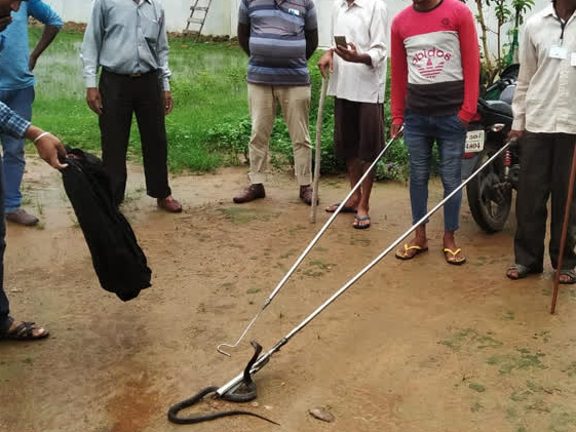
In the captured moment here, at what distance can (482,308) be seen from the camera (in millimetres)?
4239

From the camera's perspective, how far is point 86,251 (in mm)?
5202

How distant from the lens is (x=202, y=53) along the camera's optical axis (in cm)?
1768

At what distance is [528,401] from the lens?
324 cm

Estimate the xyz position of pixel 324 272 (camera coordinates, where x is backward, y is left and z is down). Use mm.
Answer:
(-4822, -247, 376)

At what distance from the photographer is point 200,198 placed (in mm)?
6529

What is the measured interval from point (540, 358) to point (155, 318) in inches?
82.7

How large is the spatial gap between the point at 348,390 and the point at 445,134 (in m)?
2.06

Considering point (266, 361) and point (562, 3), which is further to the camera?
point (562, 3)

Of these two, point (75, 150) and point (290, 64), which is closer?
point (75, 150)

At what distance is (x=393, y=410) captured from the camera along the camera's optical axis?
126 inches

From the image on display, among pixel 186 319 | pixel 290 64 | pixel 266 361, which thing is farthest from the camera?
pixel 290 64

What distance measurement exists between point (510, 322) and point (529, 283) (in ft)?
2.11

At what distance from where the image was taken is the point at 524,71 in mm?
4461

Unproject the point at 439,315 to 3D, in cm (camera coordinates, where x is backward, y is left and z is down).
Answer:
(-415, -88, 57)

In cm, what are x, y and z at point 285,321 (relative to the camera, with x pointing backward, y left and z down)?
(-412, 1, 60)

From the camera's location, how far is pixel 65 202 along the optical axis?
633 centimetres

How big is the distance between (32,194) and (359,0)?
11.0 ft

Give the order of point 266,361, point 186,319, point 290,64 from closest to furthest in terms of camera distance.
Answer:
1. point 266,361
2. point 186,319
3. point 290,64

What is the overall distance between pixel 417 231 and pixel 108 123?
2.55 m

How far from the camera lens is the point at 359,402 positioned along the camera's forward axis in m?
3.26

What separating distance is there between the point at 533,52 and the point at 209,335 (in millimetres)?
2576

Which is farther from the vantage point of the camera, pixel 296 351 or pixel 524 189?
pixel 524 189
